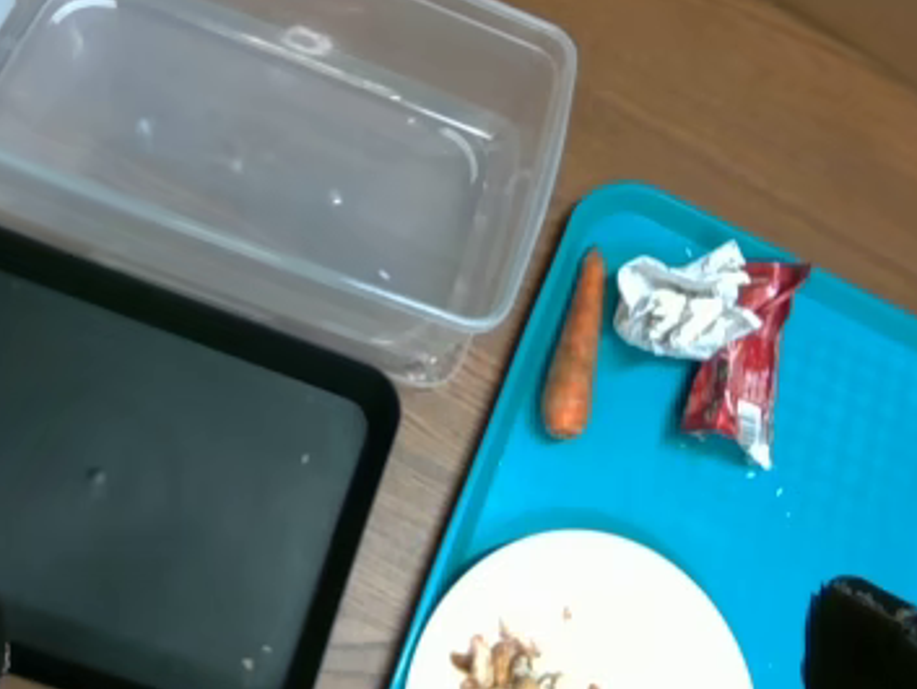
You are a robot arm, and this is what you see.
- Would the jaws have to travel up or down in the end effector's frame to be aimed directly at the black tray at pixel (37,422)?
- You'd move down.
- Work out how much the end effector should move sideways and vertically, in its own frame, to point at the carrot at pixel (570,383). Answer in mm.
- It's 90 millimetres to the right and 171 millimetres down.
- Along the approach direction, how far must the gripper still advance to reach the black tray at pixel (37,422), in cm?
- That'd be 28.6 centimetres.
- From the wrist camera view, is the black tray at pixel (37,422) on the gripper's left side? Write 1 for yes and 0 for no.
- 1
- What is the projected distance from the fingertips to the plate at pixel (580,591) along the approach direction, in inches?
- About 10.7 inches, forward only.
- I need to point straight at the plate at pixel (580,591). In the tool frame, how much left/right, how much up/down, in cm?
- The in-plane displacement from the gripper axis to the plate at pixel (580,591) amounts to 9.2 centimetres to the right and 26.1 centimetres down.
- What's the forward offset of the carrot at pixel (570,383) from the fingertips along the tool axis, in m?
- 0.337 metres forward.
